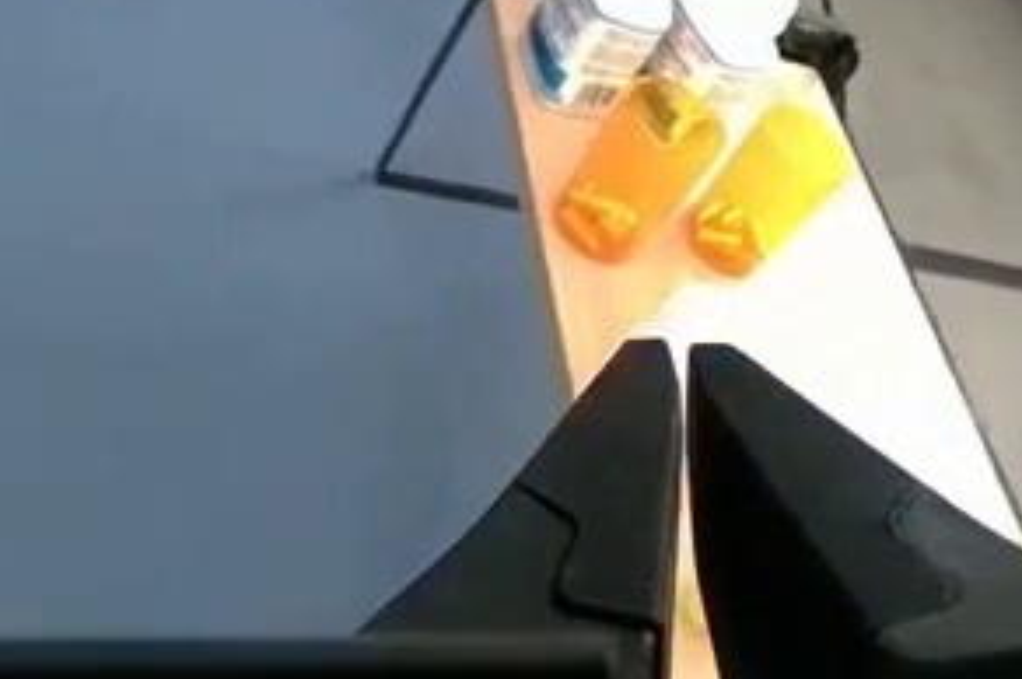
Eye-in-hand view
Before the grasp: does the orange bottle located at 659,134 fit within a 9.4 cm grip aperture? Answer in JSON. -> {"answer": true}
What's the straight distance from the orange bottle located at 659,134 over to the white bottle located at 607,8 (cm)? Answer in JSON. -> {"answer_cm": 6.6}
How long is the orange bottle located at 659,134, as best you can tell (cm)? Answer in JSON. -> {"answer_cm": 7.3}
Compute the depth of the white bottle located at 607,8 in camera coordinates. (Unit: cm) Answer in JSON. -> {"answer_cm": 45.4}
